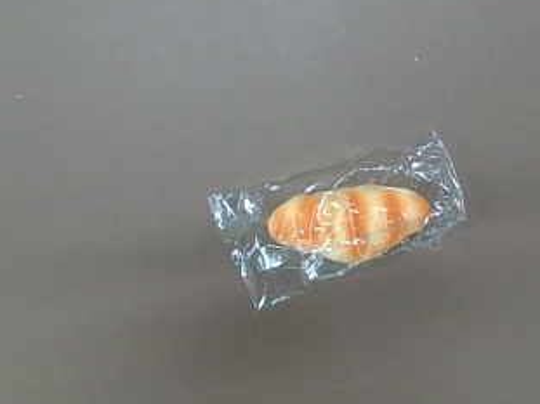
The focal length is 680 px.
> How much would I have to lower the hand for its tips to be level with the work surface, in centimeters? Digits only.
41.5
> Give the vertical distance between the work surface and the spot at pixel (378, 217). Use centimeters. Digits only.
3.1
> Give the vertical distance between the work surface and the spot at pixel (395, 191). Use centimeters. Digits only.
1.7
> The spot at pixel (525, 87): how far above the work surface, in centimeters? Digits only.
0.0
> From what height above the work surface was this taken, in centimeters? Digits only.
56.7
